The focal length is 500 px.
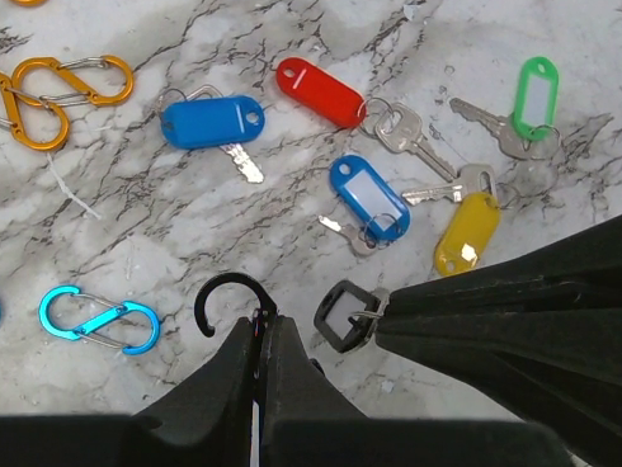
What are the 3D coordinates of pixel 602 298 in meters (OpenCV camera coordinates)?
(0.054, 0.012, 0.094)

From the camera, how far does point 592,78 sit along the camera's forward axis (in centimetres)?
29.3

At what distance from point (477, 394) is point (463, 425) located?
0.788 feet

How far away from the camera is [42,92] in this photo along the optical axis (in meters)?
0.221

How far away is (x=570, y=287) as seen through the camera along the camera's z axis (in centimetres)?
9.8

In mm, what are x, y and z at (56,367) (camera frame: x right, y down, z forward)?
(-111, 58, 207)

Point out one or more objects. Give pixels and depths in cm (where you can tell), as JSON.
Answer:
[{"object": "small black square tag", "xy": [343, 316]}, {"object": "white label", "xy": [370, 197], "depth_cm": 24.7}, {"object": "black hook-shaped keyring", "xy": [203, 300]}]

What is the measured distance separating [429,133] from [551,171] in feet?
0.240

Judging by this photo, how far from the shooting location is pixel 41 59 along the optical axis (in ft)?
0.717

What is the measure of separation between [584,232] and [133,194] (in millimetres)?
184

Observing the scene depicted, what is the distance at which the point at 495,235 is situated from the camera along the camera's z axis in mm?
265

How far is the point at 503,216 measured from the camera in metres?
0.268

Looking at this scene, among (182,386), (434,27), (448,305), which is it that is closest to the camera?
(182,386)

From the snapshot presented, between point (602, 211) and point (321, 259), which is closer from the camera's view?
point (321, 259)

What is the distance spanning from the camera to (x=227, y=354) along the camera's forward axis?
106 mm

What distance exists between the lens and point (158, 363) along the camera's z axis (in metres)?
0.217

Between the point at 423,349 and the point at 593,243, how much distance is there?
0.048 metres

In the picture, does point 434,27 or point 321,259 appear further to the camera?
point 434,27
